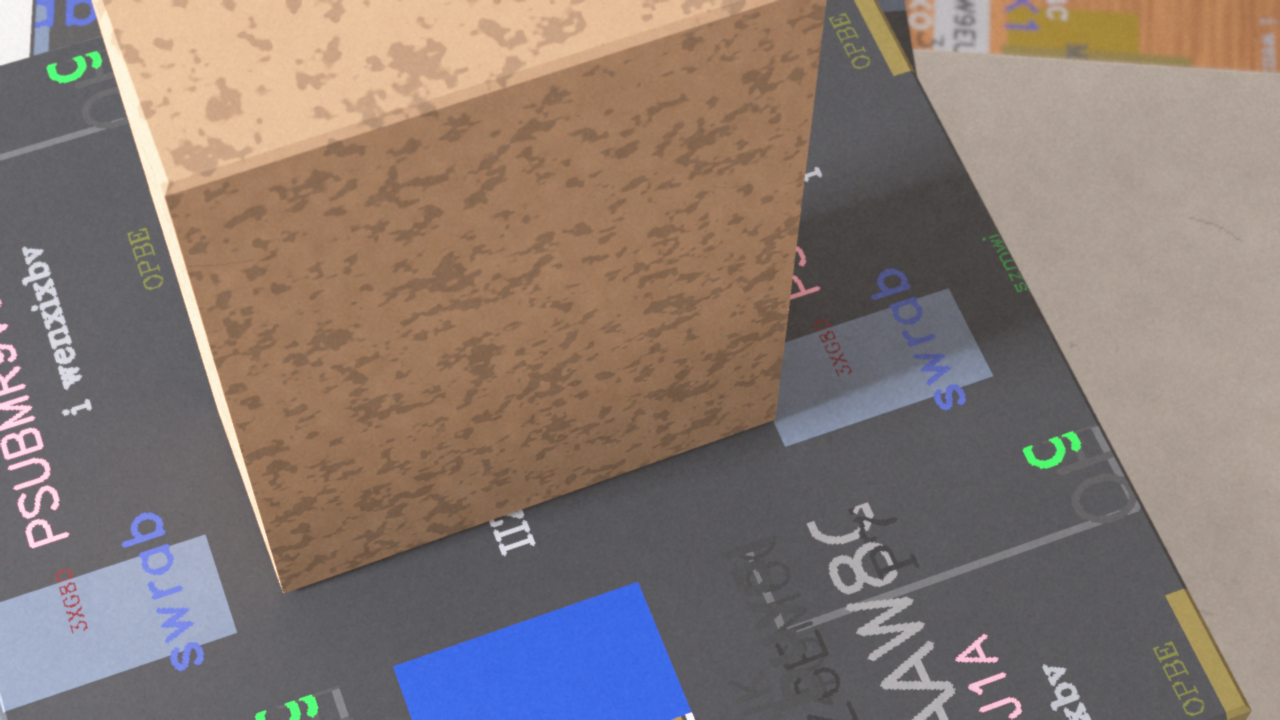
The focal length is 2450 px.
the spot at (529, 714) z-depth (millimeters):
307
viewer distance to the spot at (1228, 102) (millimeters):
431
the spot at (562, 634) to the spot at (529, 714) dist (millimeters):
12
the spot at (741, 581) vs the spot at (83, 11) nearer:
spot at (741, 581)
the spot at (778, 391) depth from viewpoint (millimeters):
319
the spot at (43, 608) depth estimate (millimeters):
313
